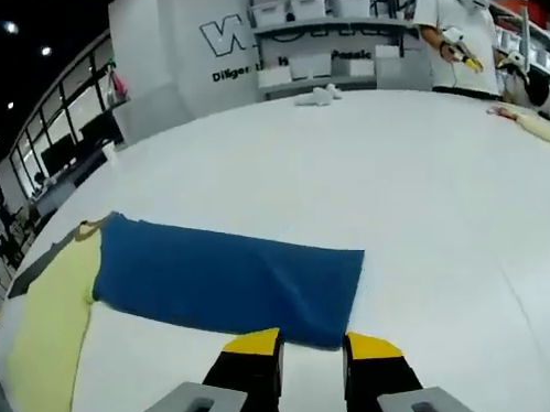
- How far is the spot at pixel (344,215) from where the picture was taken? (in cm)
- about 23.5 centimeters
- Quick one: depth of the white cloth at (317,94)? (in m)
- about 0.661 meters
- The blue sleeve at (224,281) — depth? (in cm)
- about 19.8 centimeters
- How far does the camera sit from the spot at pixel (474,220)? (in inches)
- about 7.1 inches
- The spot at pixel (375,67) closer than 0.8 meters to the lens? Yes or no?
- no
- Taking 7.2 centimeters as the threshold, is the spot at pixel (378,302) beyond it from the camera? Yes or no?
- yes
